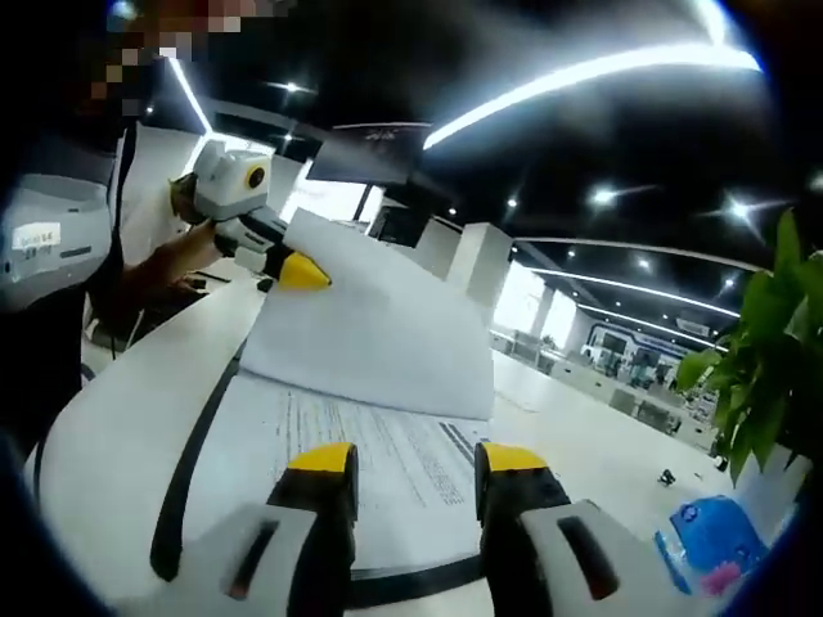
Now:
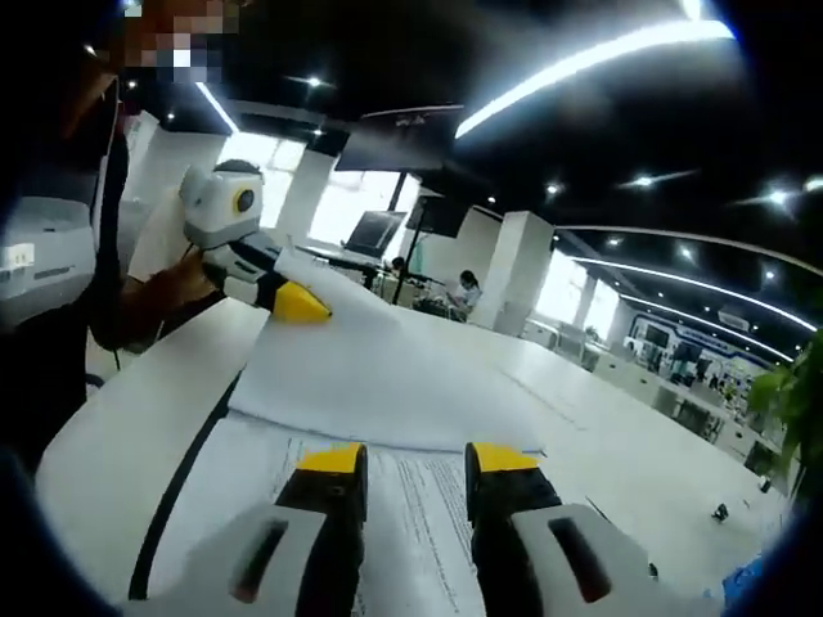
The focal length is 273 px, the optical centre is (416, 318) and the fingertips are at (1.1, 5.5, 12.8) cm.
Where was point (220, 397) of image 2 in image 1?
[225, 367]
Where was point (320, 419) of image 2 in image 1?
[323, 379]
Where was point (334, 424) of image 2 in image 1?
[336, 384]
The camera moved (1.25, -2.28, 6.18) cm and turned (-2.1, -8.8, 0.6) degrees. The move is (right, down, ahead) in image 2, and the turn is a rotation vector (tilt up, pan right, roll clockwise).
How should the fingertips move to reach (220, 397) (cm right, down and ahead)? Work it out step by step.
In image 1: (225, 367)
Lens distortion: too large to triangulate
Estimated depth ~ 17.6 cm
Right of the camera ~ -16.3 cm
Down from the camera ~ 6.6 cm
From the fingertips = (right, down, depth) - fingertips = (-16.3, 6.6, 17.6) - (1.1, 5.5, 12.8) = (-17.4, 1.1, 4.8) cm
Would closing now pinch that exact spot? no
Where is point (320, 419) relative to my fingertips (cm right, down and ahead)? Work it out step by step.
In image 1: (323, 379)
Lens distortion: too large to triangulate
Estimated depth ~ 18.8 cm
Right of the camera ~ -7.3 cm
Down from the camera ~ 7.7 cm
From the fingertips = (right, down, depth) - fingertips = (-7.3, 7.7, 18.8) - (1.1, 5.5, 12.8) = (-8.4, 2.2, 6.0) cm
Would closing now pinch that exact spot? no
